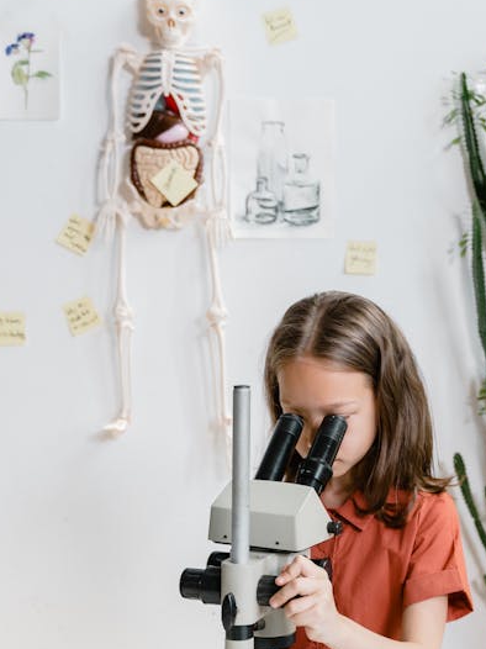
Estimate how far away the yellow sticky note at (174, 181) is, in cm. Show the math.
Edge pixels: (162, 168), (188, 198)
Physical span ≈ 9.0 cm
Span in pixels = √((188 - 162)² + (198 - 168)²) = 40 px
Focal length ≈ 1180 px
Distance from the camera = focal length × physical span / span in pixels = 1180 × 9.0 / 40 = 265.5 cm
